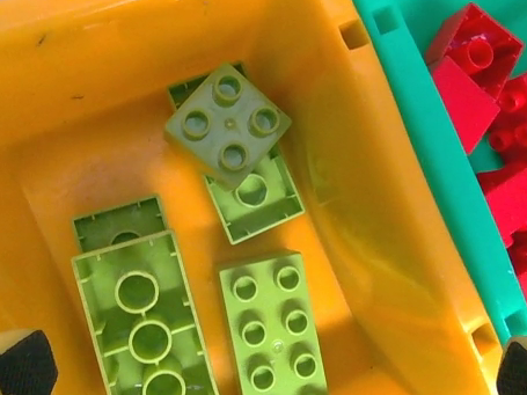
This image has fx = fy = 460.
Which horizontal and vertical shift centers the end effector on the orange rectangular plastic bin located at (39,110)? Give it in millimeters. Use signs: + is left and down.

+77, -30

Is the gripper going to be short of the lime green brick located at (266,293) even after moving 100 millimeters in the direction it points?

No

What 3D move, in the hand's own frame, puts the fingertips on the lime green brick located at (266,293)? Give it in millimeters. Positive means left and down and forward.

+3, +35, +63

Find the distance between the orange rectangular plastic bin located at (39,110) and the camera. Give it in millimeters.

149

